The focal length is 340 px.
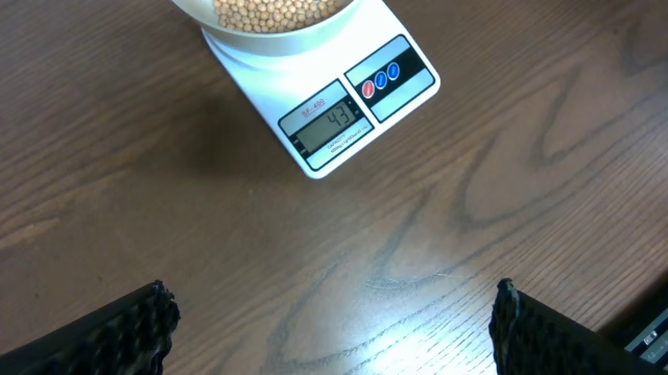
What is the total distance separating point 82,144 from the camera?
0.995ft

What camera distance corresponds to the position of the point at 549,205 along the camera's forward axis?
0.313 metres

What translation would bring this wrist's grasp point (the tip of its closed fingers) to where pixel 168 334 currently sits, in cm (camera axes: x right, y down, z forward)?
(-4.8, 0.9, 0.3)

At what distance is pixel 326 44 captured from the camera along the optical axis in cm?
27.7

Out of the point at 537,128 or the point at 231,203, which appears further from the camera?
the point at 537,128

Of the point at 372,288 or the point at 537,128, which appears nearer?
the point at 372,288

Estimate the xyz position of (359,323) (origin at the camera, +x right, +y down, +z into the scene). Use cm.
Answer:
(2.0, 11.8, 29.3)

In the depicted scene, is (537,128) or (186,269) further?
(537,128)

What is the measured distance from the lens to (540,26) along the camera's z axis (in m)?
0.336

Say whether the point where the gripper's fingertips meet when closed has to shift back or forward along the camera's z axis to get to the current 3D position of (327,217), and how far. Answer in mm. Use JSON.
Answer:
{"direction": "forward", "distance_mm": 208}

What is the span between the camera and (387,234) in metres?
0.304

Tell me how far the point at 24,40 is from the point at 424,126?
381mm

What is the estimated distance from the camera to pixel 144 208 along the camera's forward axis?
298 millimetres

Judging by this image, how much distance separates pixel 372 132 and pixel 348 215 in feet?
0.251

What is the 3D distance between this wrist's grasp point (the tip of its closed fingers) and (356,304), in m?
0.212

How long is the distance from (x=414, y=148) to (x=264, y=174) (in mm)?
140

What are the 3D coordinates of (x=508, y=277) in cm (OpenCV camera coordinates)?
(15.4, 8.1, 30.3)

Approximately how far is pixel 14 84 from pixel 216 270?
253mm

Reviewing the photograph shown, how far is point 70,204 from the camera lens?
0.971 feet

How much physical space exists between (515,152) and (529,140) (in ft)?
0.064

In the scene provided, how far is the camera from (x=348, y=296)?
29.6 centimetres

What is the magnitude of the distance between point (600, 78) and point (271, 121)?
323 mm

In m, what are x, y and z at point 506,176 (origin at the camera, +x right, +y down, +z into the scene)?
(0.158, -0.010, 0.315)

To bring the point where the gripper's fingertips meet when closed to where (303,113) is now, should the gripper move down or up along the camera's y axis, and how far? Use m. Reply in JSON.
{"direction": "up", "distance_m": 0.099}

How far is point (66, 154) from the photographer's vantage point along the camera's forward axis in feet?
0.989
